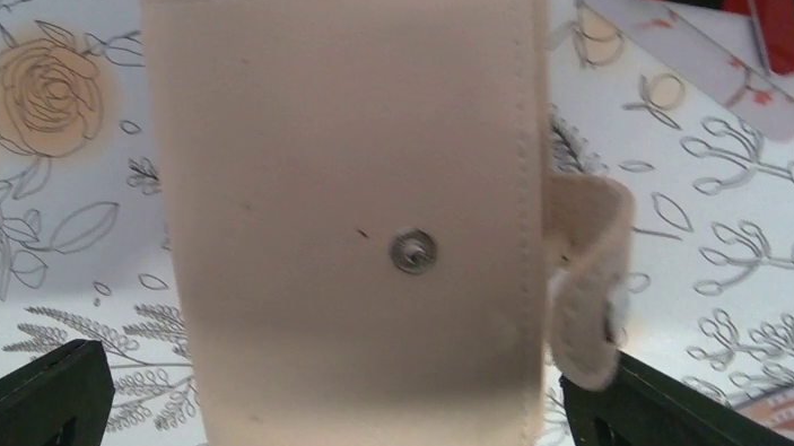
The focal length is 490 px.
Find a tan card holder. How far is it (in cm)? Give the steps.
Pixel: (381, 225)
Edges: (173, 245), (626, 190)
Apparent size = sqrt((626 - 173)^2 + (245 - 190)^2) = 456 px
Physical size: about 9.0 cm
Depth = focal length * physical size / apparent size = 490 * 9.0 / 456 = 9.7 cm
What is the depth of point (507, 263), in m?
0.09
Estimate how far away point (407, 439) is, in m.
0.10
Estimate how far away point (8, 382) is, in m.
0.07
